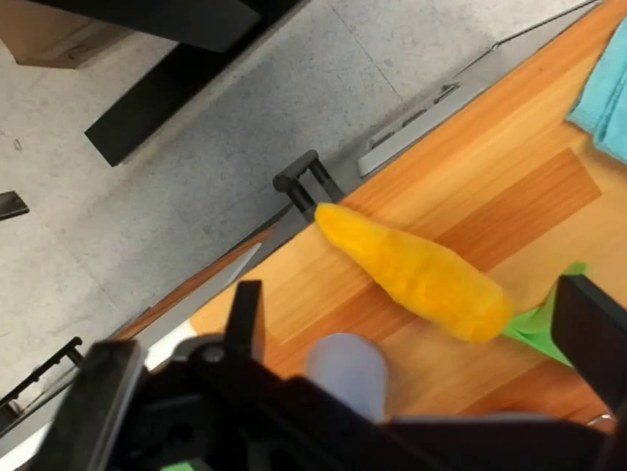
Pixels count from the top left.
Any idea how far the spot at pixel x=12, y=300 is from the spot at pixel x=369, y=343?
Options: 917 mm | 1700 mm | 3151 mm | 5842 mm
917 mm
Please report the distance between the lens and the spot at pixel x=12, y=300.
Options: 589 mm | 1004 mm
1004 mm
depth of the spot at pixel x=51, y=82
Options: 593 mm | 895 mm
895 mm
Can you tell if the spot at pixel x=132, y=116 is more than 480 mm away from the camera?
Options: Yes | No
Yes
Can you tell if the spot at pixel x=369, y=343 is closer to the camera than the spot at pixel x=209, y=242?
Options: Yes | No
Yes
